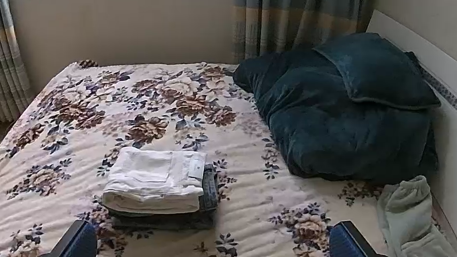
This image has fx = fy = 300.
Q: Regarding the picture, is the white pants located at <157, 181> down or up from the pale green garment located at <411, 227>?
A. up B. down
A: A. up
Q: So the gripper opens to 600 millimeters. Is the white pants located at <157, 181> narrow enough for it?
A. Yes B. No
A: A. Yes
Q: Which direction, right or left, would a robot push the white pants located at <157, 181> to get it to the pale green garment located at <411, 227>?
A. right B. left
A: A. right
